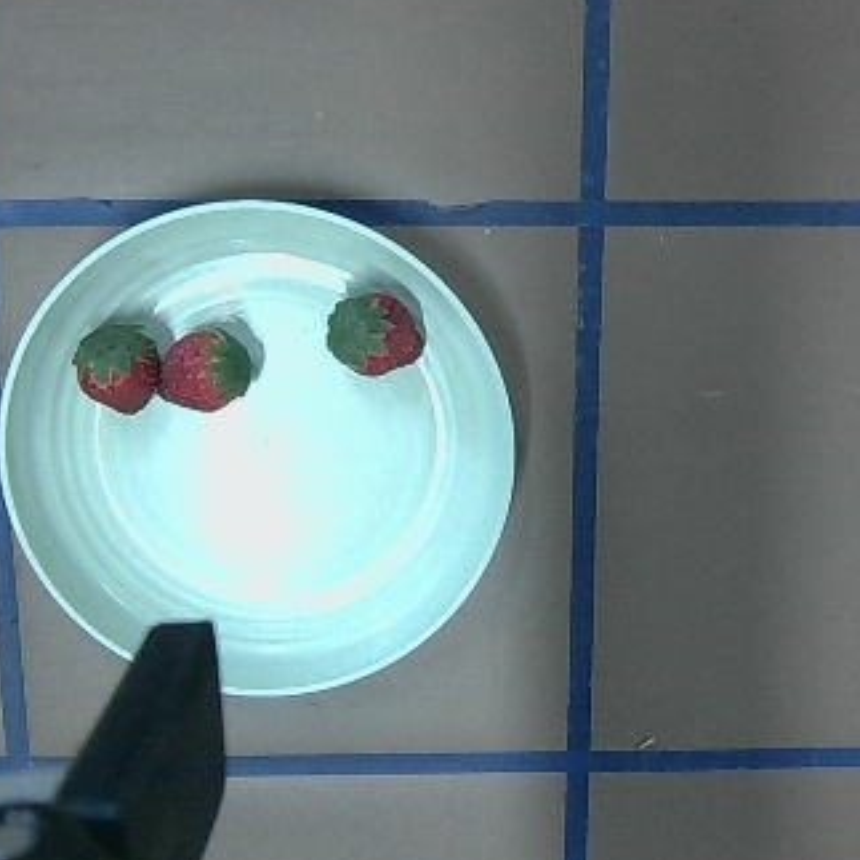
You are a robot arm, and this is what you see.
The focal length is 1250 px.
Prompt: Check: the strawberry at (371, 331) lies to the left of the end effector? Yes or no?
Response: Yes

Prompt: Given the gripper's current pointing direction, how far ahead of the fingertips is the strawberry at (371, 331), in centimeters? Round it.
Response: Approx. 30 cm

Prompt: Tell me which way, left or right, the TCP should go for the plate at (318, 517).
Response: Left

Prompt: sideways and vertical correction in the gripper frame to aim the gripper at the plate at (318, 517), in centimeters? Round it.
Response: Left: 9 cm and down: 10 cm

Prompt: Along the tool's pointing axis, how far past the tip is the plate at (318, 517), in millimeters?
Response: Approx. 328 mm

